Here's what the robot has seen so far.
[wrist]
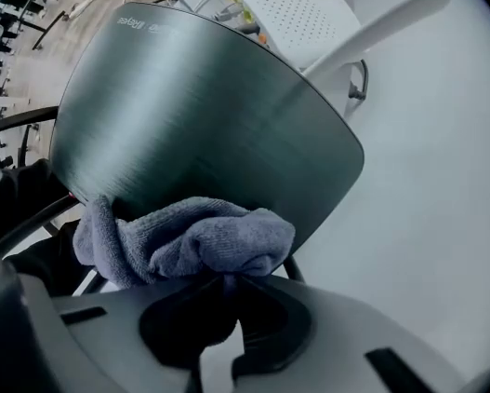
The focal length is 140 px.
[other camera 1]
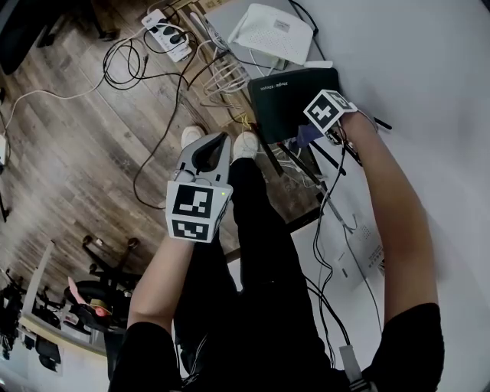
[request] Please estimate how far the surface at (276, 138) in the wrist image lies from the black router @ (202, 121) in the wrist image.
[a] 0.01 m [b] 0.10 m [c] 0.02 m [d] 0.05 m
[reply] d
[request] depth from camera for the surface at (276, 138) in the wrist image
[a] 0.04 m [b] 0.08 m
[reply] b
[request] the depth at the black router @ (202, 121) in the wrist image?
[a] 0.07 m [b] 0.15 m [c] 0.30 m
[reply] a
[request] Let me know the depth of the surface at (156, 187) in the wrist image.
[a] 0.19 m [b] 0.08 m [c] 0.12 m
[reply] b
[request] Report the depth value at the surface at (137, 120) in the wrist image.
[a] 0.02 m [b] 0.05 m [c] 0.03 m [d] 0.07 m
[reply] d
